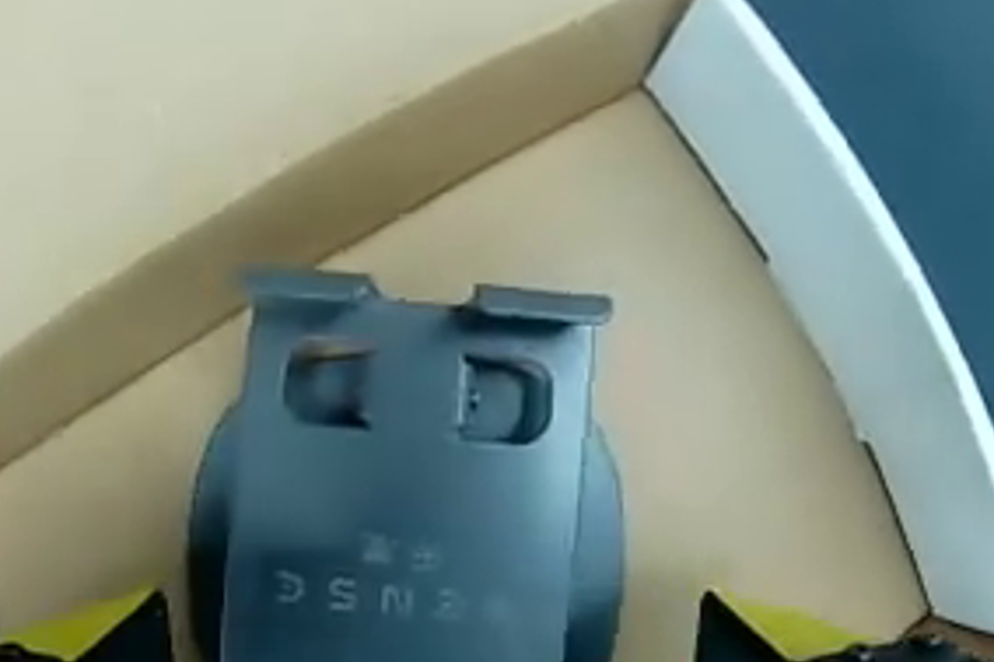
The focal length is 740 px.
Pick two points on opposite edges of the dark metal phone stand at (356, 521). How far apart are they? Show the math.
Physical span ≈ 8.7 cm
Endpoints: (190, 521), (621, 521)
Span in the image = 621 − 190 = 431 px
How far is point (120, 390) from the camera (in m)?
0.145
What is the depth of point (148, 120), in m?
0.102
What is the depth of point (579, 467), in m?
0.122
